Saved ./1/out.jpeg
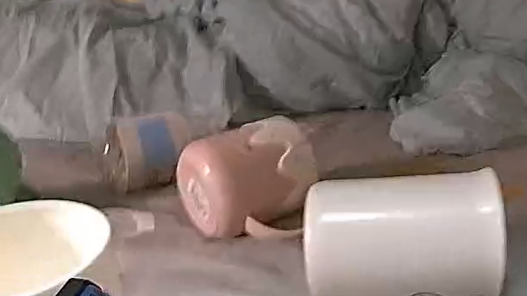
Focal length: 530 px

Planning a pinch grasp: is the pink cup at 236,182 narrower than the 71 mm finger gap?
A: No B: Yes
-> A
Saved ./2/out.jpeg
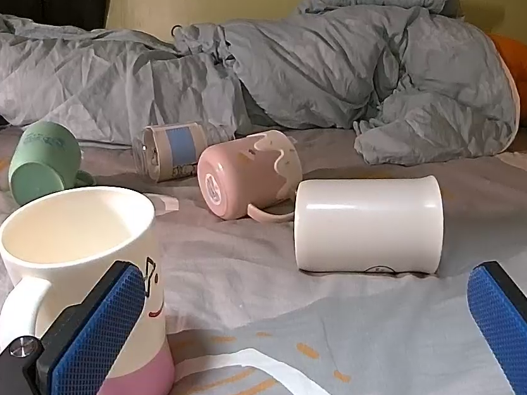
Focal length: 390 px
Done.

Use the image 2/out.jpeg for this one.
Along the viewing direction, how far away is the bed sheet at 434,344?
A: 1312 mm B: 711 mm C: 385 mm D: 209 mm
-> D
